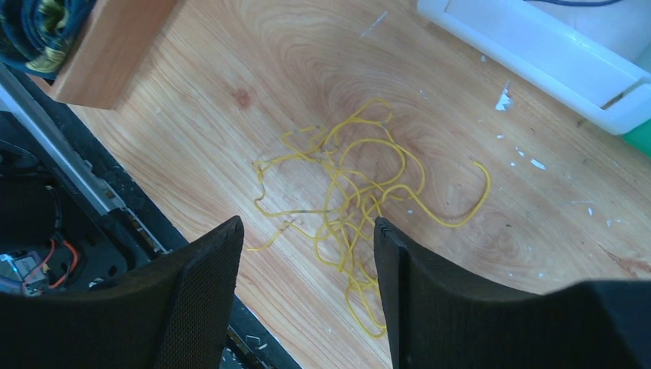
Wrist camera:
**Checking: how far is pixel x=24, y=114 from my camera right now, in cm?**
31 centimeters

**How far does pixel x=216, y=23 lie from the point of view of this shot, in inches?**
10 inches

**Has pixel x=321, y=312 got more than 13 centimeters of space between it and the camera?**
yep

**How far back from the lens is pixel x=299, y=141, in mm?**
232 millimeters

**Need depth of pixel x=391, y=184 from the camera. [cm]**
22 centimeters

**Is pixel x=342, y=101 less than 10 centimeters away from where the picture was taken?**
nope

